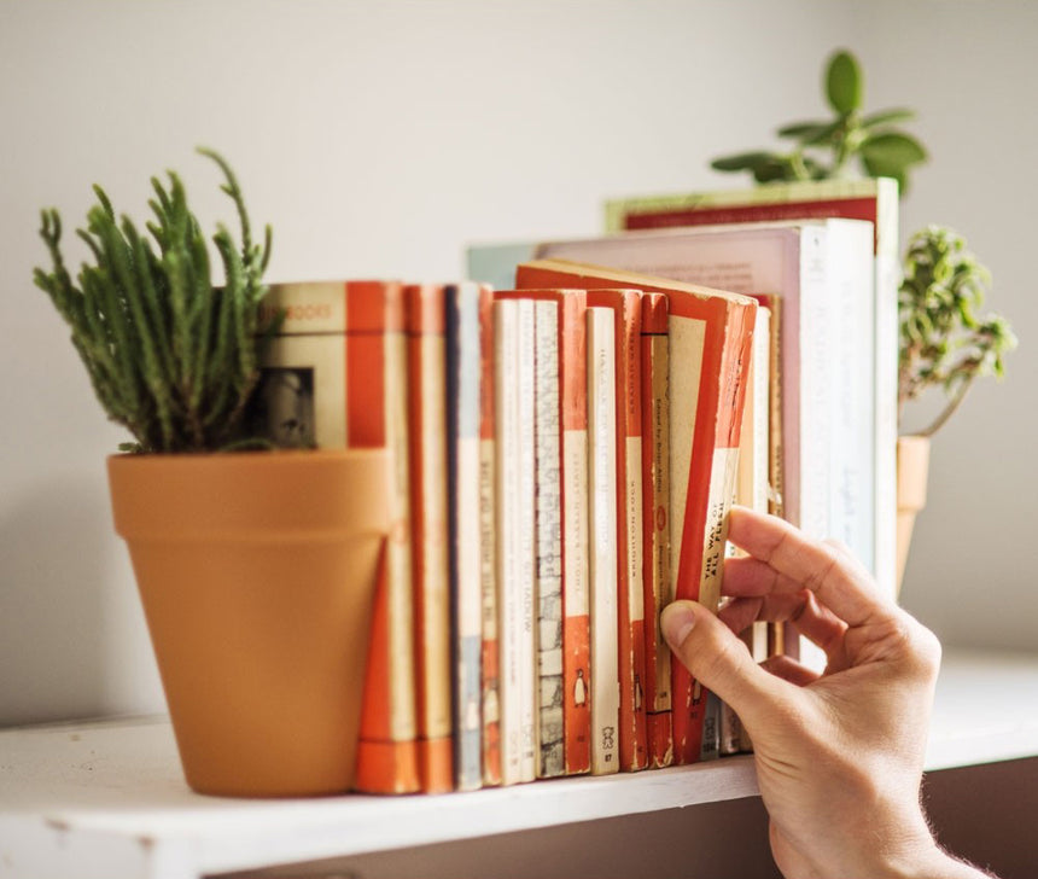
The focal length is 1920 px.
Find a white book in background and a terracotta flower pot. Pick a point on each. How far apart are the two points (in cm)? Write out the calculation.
White book in background: pixel (508, 536), depth ≈ 70.4 cm
Terracotta flower pot: pixel (258, 606), depth ≈ 66.6 cm
Offset in the image plane ≈ 9.0 cm
Depth offset = 70.4 - 66.6 = 3.8 cm
Distance = √(offset in the image plane² + depth offset²) = √(9.0² + 3.8²) = 9.8 cm
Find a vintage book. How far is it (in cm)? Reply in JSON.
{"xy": [337, 412], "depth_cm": 67.6}
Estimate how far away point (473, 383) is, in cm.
69.3
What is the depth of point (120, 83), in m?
0.876
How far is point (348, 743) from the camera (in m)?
0.687
